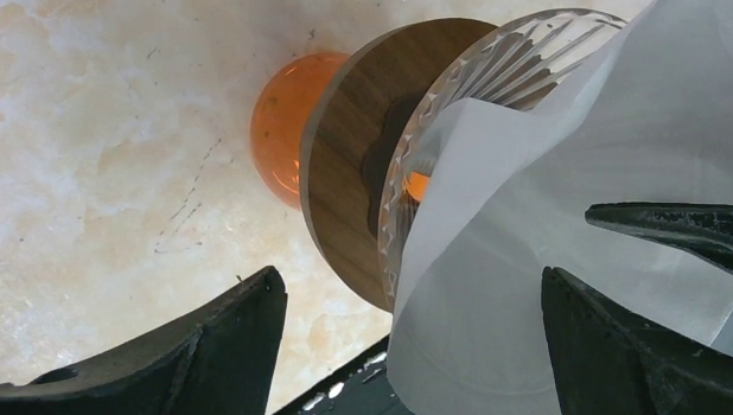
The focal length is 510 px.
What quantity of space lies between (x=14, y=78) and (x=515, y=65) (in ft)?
0.75

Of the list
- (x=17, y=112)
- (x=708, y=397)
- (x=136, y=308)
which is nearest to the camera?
(x=708, y=397)

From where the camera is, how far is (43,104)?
246mm

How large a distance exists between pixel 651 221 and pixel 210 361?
10.4 centimetres

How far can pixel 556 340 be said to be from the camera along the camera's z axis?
0.13 m

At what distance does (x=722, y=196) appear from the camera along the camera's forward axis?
12.6cm

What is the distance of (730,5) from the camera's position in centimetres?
9.5

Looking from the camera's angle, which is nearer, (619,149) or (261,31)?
(619,149)

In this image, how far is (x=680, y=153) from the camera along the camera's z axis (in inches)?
4.88

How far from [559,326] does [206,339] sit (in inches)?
3.32

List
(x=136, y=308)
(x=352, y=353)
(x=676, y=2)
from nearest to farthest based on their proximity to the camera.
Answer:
(x=676, y=2), (x=136, y=308), (x=352, y=353)

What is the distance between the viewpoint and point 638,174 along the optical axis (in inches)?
5.15

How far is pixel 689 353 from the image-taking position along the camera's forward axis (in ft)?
0.26

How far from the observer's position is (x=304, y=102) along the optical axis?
10.95 inches

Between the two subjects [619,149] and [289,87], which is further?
[289,87]

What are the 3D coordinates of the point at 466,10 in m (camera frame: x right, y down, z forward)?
(0.061, -0.120, 0.307)

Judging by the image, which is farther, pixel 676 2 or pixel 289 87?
pixel 289 87

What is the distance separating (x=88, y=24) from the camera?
24.5 centimetres

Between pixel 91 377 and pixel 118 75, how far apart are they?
0.700ft

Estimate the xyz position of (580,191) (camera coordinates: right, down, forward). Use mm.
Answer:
(59, -4, 137)

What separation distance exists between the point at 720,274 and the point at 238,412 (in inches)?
5.45

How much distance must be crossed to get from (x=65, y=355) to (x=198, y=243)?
8.6cm

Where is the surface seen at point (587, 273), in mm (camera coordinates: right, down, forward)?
(66, 20, 148)
